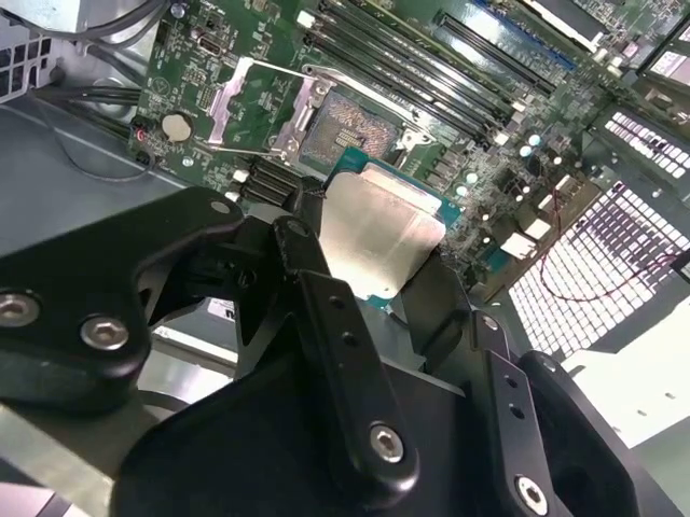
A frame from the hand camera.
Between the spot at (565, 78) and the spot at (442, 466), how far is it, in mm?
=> approx 291 mm
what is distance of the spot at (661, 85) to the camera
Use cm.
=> I'd estimate 25.6 cm.
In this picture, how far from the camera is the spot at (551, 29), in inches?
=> Roughly 7.9 in.
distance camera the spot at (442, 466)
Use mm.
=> The camera is 71 mm from the spot at (442, 466).
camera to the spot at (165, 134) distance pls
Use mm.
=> 308 mm or so.
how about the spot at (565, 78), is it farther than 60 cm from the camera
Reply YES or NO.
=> NO
